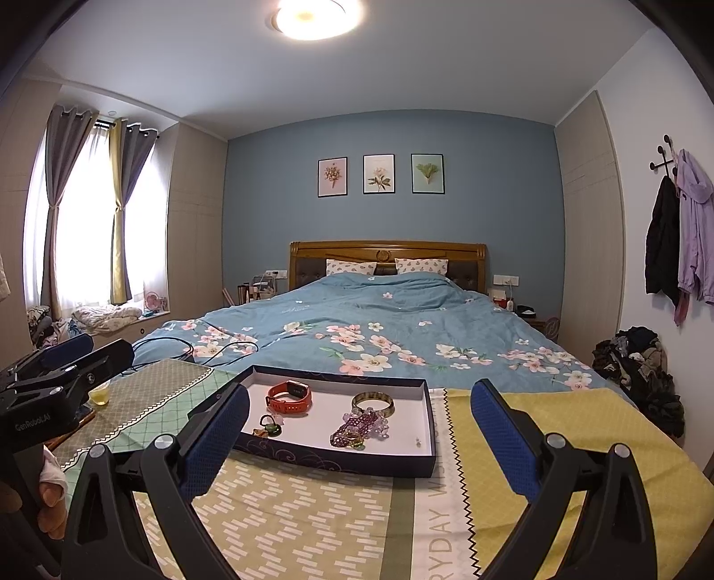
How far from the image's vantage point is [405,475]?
0.242 meters

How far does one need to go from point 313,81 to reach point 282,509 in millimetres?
2538

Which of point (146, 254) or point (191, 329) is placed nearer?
point (191, 329)

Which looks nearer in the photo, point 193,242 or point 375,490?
point 375,490

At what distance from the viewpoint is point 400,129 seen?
7.227 ft

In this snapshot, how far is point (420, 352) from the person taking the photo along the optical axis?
89.7 centimetres

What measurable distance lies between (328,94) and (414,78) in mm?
787

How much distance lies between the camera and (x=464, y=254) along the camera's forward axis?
2211mm

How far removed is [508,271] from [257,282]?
249.0cm

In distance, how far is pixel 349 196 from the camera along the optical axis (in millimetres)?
2431

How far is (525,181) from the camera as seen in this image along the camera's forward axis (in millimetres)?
2027

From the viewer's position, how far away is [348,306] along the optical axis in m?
1.345

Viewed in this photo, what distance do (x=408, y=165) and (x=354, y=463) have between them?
254.1 centimetres

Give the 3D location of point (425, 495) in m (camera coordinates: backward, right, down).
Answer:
(-0.216, 0.065, 0.180)

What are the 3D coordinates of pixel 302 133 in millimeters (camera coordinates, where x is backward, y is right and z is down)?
(-2410, -589, -1846)

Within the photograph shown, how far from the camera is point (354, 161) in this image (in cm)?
235.9

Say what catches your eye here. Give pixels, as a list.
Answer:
- bangle [372,401]

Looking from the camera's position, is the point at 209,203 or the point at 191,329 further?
the point at 209,203
